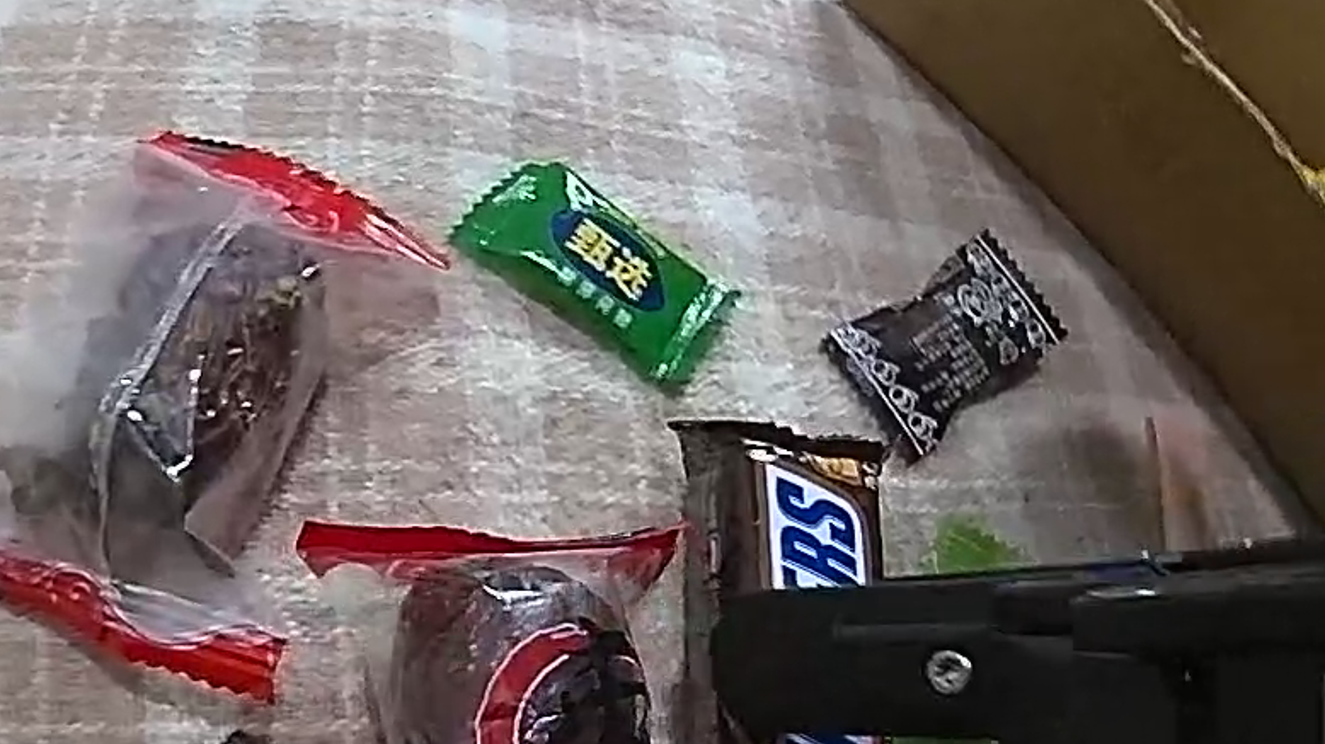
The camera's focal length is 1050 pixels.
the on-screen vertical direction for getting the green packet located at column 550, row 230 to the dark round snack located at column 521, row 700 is down
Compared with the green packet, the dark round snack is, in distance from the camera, closer.
